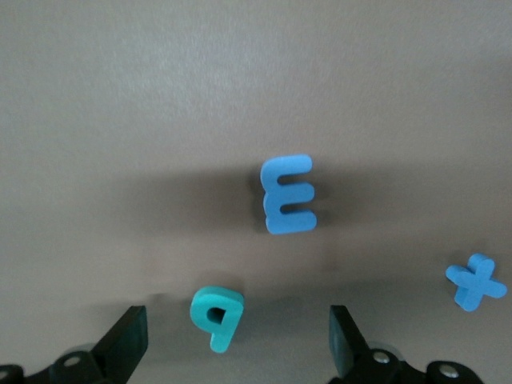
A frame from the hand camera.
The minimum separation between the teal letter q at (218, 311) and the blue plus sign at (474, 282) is 0.107 m.
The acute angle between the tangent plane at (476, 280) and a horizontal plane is 7 degrees.
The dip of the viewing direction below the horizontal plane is 79 degrees.
